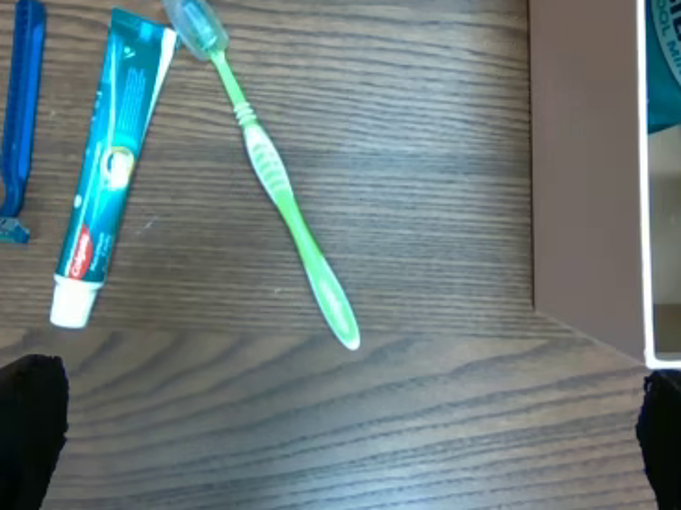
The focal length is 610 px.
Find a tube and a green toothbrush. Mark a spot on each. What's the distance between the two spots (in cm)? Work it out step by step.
Tube: pixel (140, 45), depth ≈ 27.5 cm
Green toothbrush: pixel (190, 12), depth ≈ 27.2 cm
Gap in the image plane ≈ 2.8 cm
Depth gap = 27.5 − 27.2 = 0.3 cm
Distance = √(gap in the image plane² + depth gap²) = √(2.8² + 0.3²) = 2.8 cm
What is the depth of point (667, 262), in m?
0.308
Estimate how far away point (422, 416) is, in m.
0.296
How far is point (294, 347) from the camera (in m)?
0.292
